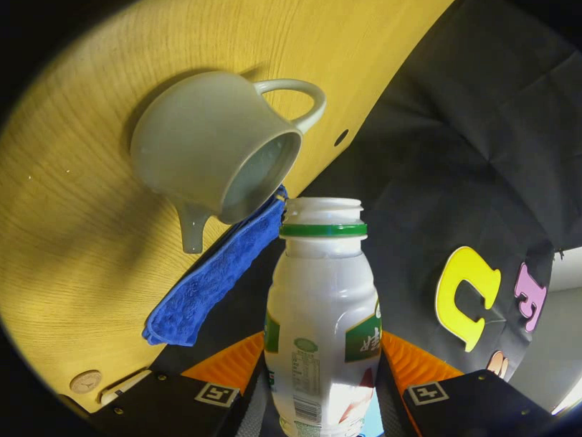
Operator: How far back from the surface at [343, 394] is the surface at [433, 335] along the optical axis?
Robot: Approximately 33.1 cm.
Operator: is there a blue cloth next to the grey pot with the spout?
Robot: yes, there is
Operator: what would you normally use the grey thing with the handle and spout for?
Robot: it's normally used for pouring drinks like tea.
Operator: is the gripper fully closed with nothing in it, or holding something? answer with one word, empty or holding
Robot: holding
